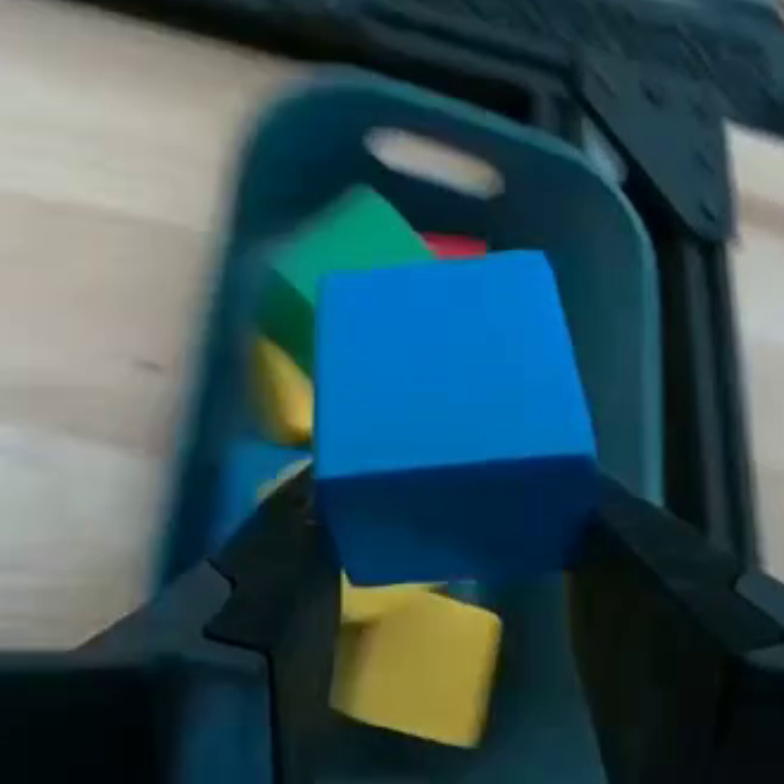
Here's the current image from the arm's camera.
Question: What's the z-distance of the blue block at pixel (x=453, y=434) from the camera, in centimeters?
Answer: ~8.2cm

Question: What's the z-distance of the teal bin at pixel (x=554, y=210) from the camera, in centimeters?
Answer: ~20.3cm

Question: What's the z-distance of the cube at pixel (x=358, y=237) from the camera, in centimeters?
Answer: ~16.1cm

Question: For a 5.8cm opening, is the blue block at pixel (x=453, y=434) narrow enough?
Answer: Yes

